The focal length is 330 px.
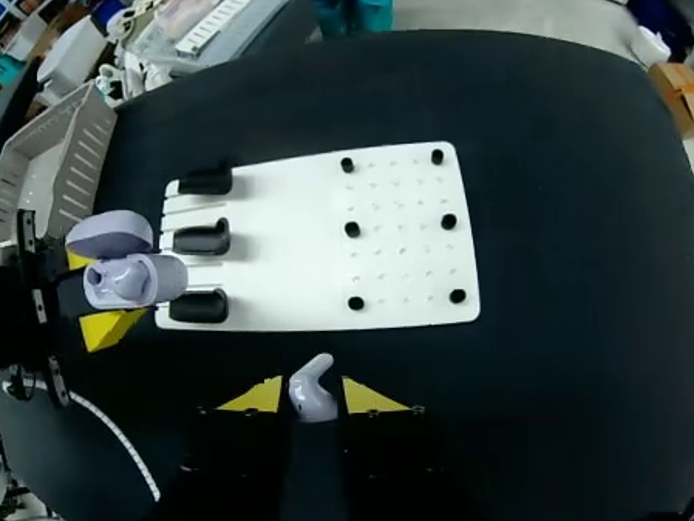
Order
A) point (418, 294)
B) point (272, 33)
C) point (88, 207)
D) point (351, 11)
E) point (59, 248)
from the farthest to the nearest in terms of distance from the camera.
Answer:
point (351, 11), point (272, 33), point (88, 207), point (418, 294), point (59, 248)

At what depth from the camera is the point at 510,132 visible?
0.915ft

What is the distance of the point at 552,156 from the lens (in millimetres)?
268

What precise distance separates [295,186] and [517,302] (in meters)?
0.220

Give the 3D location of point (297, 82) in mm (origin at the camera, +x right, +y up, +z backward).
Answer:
(-52, 201, -326)

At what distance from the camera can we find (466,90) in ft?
0.967

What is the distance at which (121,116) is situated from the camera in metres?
0.375

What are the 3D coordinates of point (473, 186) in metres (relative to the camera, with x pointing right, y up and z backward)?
(0.115, 0.066, -0.273)

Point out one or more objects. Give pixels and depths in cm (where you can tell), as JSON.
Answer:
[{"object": "small white earbud", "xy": [311, 387]}, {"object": "board", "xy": [408, 262], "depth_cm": 26.0}, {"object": "case", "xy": [130, 275], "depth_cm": 10.8}]

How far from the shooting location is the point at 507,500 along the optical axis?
0.691 ft

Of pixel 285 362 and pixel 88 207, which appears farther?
pixel 88 207

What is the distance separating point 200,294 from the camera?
246mm

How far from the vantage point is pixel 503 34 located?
0.307m

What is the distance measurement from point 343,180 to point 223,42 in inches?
17.07

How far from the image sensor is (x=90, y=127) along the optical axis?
0.319 m

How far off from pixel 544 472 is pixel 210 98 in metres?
0.546

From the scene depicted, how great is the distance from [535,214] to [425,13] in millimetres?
1632

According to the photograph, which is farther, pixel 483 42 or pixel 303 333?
pixel 483 42
